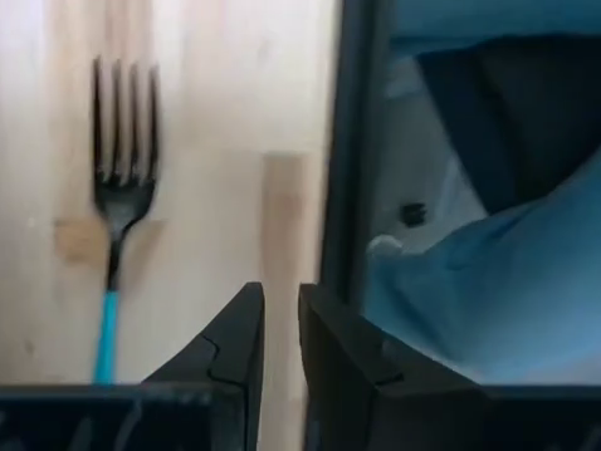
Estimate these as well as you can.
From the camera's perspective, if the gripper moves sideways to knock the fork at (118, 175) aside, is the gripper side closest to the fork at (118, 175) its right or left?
Left

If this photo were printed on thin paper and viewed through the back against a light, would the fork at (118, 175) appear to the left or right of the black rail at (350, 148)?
Right

